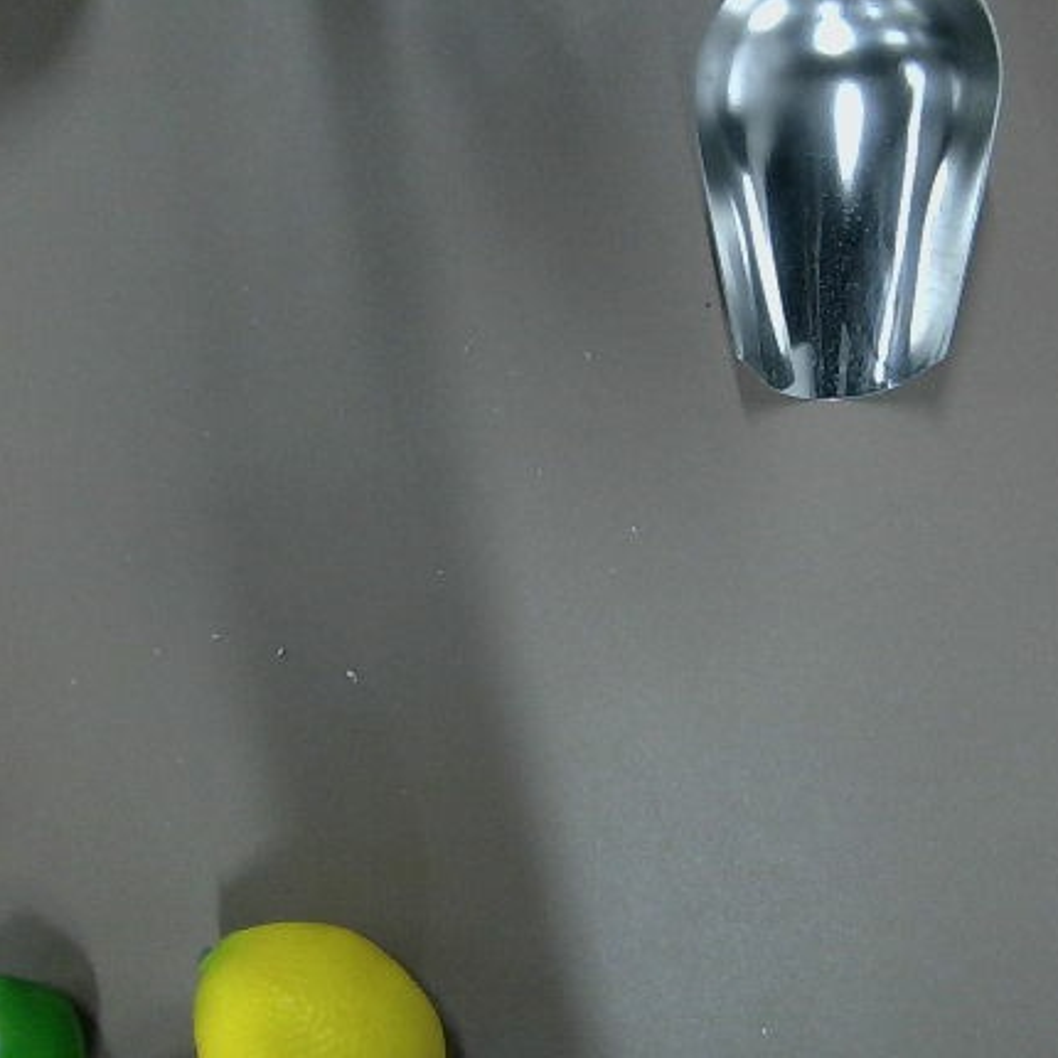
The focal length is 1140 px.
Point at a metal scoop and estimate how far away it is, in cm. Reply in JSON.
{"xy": [847, 60], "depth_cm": 36.4}
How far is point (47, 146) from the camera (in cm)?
41.5
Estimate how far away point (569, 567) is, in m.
0.404
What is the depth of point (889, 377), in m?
0.380
